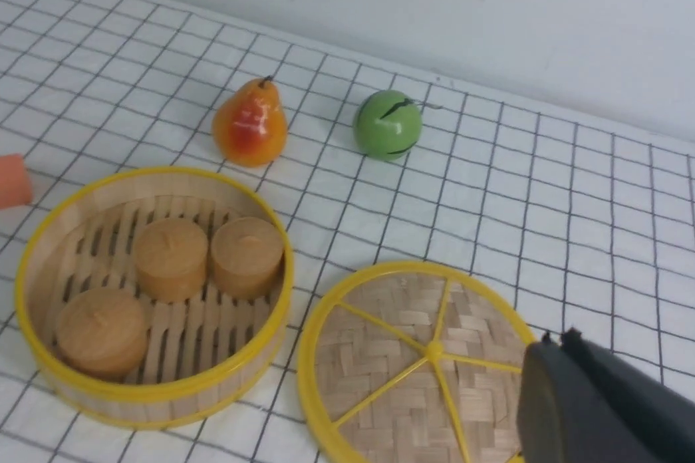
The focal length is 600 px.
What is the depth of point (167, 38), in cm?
80.6
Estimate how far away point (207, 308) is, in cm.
53.0
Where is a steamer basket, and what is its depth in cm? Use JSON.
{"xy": [152, 403], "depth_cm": 44.6}
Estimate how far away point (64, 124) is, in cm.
69.2
